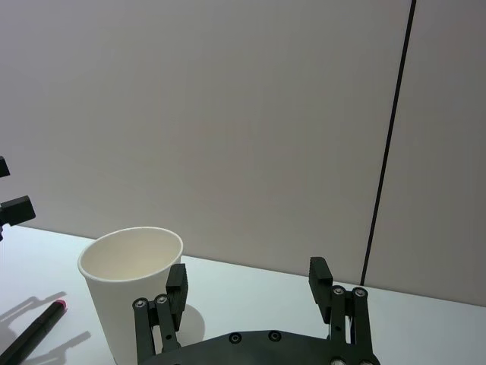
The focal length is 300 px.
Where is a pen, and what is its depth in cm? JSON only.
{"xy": [31, 338], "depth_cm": 30.1}
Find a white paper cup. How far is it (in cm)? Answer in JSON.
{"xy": [124, 266], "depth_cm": 30.1}
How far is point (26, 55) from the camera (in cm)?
40.4
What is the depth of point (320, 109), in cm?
32.5
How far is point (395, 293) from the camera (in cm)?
38.4
